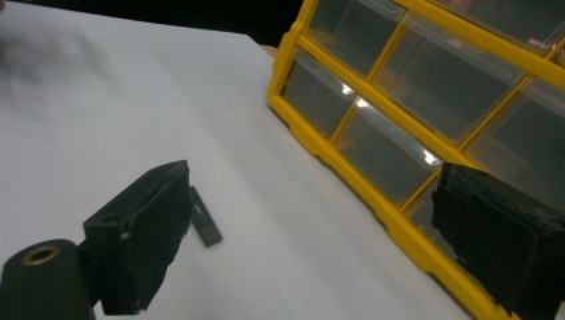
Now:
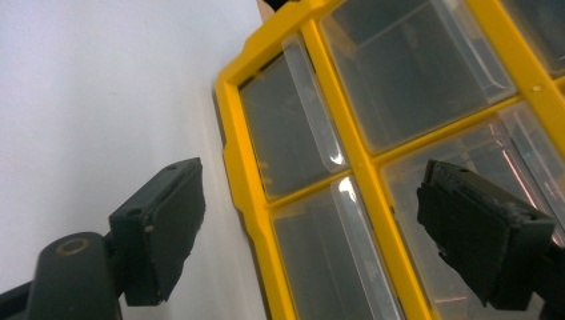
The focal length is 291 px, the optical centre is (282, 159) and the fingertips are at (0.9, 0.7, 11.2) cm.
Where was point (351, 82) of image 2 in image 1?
[338, 53]
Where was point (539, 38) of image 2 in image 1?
out of view
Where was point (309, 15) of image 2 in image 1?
[298, 34]
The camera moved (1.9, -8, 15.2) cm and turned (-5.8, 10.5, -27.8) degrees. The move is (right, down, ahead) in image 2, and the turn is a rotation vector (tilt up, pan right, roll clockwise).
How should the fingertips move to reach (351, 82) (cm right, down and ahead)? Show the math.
In image 1: (338, 53)
Lens distortion: small
Without the rotation = (338, 53) rotated by (5.8, -10.5, 27.8) degrees = (337, 50)
Shift in y = 50 − 82 = -32 px
Pixels from centre = 50 − 159 = -109 px
Depth = (focal length × move down − pixels from centre × move ahead) ÷ shift = (291 × (-8) − (-109) × 15.2) ÷ (-32) = (-2328 − (-1656.8)) ÷ (-32) = -671.2 ÷ (-32) = 21.0 cm
Right of the camera = (x − centre x) × depth ÷ focal length = (351 − 282) × 21.0 ÷ 291 = 5.0 cm
Down from the camera = (y − centre y) × depth ÷ focal length = (82 − 159) × 21.0 ÷ 291 = -5.6 cm
From the fingertips = (right, down, depth) − fingertips = (5.0, -5.6, 21.0) − (0.9, 0.7, 11.2) = (4.1, -6.3, 9.8) cm
Between the fingers? no
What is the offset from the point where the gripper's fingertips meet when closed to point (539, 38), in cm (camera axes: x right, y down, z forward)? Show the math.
In image 1: out of view, so can't triangulate
Depth ≈ 14.1 cm
Right of the camera ≈ 12.6 cm
Down from the camera ≈ -5.9 cm
From the fingertips = (right, down, depth) − fingertips = (12.6, -5.9, 14.1) − (0.9, 0.7, 11.2) = (11.7, -6.6, 2.9) cm
Between the fingers? no
